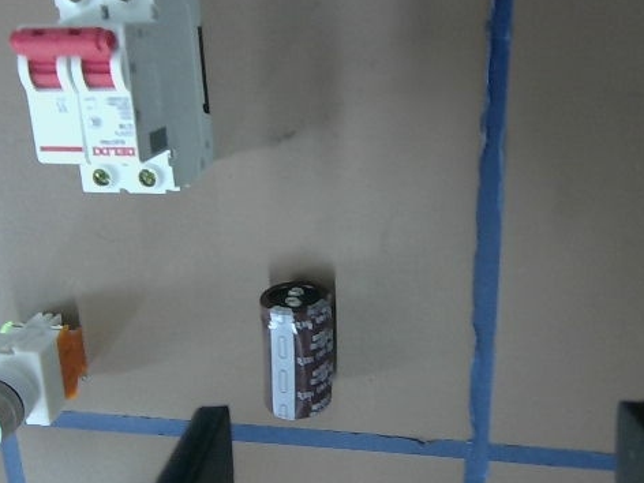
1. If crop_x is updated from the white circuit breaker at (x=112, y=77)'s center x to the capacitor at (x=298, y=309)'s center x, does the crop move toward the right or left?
Right.
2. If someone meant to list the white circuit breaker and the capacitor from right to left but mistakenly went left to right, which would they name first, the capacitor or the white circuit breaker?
The white circuit breaker.
